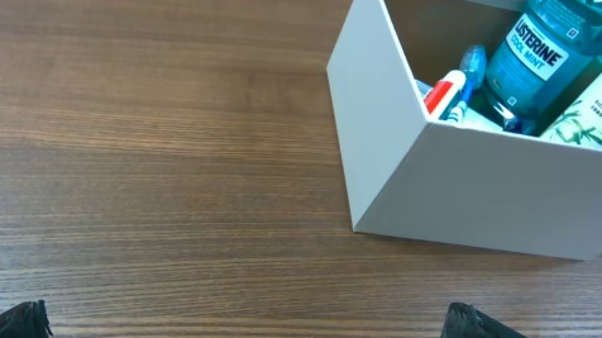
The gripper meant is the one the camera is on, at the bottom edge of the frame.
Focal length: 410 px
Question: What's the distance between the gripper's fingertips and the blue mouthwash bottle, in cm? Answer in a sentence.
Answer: The straight-line distance between the gripper tips and the blue mouthwash bottle is 32.9 cm.

